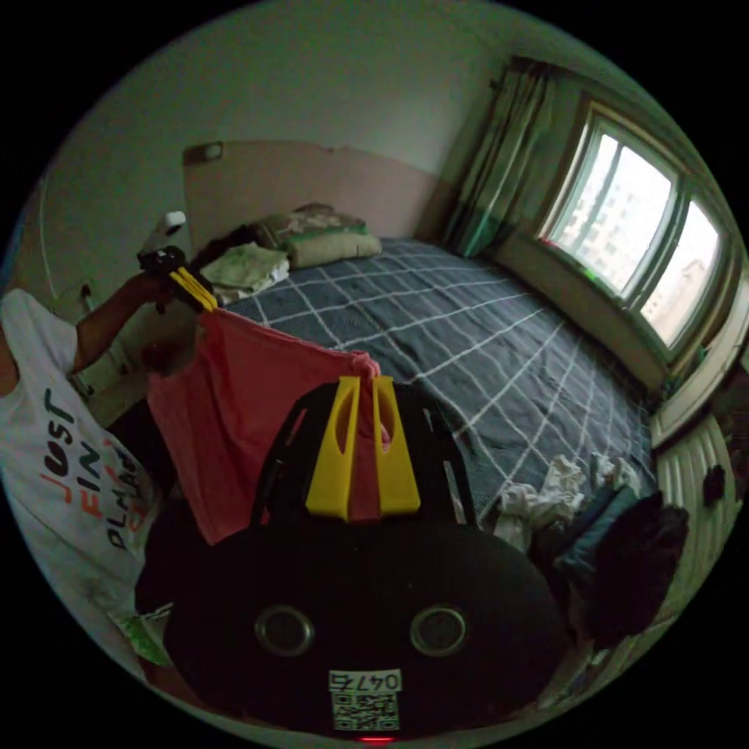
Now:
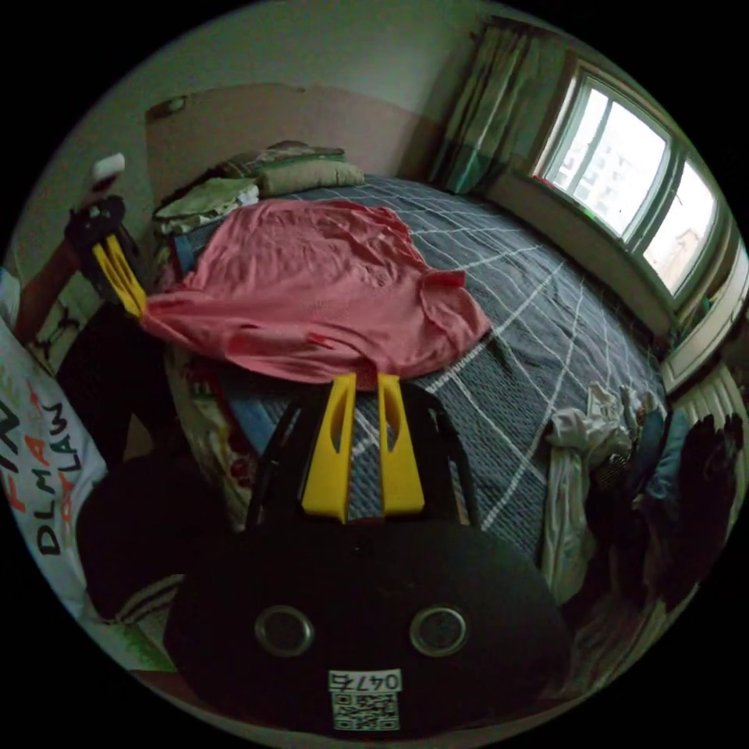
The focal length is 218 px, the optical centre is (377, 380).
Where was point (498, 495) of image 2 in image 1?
hidden
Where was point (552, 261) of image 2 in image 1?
[548, 328]
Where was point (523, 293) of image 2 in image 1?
[506, 376]
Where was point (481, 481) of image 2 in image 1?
hidden
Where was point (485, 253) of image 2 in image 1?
[479, 336]
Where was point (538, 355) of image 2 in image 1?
[506, 438]
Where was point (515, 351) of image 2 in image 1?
[483, 438]
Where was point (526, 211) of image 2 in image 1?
[530, 274]
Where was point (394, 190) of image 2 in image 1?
[407, 261]
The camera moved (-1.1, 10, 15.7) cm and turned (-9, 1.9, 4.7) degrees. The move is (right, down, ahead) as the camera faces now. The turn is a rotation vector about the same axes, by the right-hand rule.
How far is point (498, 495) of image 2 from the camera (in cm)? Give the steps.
In image 1: hidden, so can't triangulate
Depth ≈ 24.3 cm
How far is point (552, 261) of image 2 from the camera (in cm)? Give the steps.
In image 1: (548, 328)
Lens distortion: too large to triangulate
Depth ≈ 90.1 cm
